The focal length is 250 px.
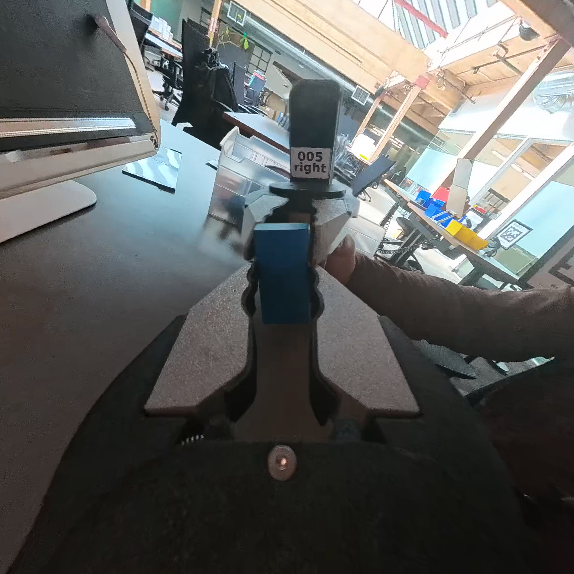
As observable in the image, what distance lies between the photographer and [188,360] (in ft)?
0.249

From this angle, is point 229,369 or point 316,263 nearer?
point 229,369

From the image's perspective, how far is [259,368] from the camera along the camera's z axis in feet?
0.720

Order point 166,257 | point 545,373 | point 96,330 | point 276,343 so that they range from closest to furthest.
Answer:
1. point 96,330
2. point 276,343
3. point 166,257
4. point 545,373

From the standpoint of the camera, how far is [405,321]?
347 millimetres

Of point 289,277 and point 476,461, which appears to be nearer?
point 476,461

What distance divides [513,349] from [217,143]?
2.007 m

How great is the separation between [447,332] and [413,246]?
288.5 centimetres

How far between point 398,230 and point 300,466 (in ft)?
15.146

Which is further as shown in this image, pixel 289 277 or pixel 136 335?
pixel 136 335

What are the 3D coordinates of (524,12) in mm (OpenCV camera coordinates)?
(2753, -3180, 2943)

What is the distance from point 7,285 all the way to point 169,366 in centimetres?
19.0

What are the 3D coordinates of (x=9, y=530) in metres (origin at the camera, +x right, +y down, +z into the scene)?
(-0.115, 0.101, 0.101)

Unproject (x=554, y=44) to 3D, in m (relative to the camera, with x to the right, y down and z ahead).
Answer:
(3.233, -2.936, 3.074)

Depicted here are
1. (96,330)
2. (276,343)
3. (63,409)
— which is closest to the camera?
(63,409)

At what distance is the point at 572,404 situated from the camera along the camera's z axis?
0.308 m

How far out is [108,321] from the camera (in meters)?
0.187

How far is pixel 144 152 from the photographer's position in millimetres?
231

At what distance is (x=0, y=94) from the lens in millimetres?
135

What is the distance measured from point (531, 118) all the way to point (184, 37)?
16.926 feet

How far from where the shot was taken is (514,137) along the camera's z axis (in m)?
4.113

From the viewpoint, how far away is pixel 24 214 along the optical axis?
0.221m

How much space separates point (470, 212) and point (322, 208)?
17.002 ft
